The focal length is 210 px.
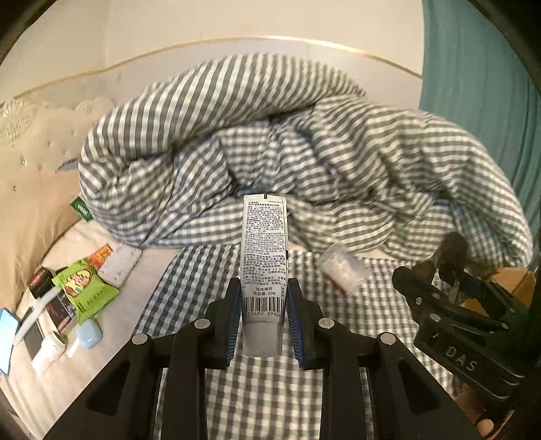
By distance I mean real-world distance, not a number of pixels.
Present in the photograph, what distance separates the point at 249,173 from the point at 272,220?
10.99 inches

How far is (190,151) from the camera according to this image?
339 millimetres

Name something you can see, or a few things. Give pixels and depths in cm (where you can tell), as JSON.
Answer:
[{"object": "duvet", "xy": [304, 149], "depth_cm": 36.6}, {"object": "green packet", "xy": [85, 291]}]

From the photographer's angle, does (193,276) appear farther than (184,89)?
Yes

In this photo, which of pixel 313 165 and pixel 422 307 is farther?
pixel 313 165

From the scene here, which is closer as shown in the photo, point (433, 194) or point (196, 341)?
point (196, 341)

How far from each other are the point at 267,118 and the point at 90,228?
0.558m

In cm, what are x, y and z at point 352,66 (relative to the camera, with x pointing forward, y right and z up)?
(78.6, 48.4, 89.8)

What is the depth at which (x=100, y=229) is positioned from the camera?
44.8 cm

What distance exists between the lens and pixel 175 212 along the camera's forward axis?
379mm

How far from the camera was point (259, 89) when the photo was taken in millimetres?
276

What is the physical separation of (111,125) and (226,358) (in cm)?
32.1

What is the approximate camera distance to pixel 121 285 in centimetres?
32.9

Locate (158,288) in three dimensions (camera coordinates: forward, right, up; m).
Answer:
(0.324, -0.183, -0.099)

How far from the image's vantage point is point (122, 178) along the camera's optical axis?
0.264 meters

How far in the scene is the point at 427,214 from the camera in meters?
0.363

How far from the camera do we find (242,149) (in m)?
0.362

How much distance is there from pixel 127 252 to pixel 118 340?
194 mm
